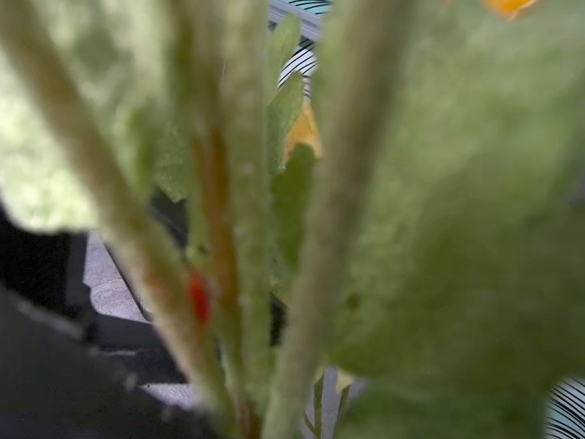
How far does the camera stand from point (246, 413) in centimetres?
6.0

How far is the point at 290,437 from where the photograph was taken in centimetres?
6.2

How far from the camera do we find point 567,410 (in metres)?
0.45

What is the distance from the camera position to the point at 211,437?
4.7cm

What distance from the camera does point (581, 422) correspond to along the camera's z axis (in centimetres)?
44.7

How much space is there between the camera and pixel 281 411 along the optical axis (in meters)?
0.06

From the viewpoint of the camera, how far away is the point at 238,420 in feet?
0.20
